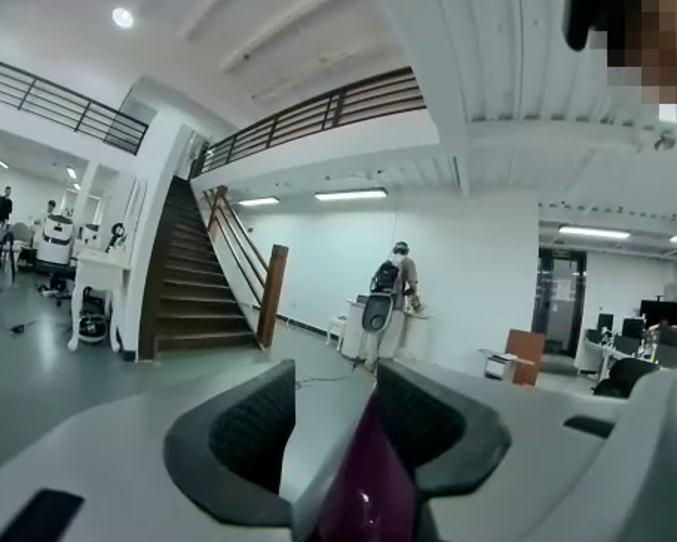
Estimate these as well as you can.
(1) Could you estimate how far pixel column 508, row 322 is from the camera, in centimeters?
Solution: 234.3 cm
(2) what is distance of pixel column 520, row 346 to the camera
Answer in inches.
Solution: 83.6 in
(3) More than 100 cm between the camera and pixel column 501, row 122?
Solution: Yes
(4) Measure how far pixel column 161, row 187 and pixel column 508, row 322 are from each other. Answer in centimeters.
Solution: 384.3 cm
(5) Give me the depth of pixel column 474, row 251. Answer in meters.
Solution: 2.635 m
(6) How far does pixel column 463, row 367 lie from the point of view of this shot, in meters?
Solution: 2.547 m
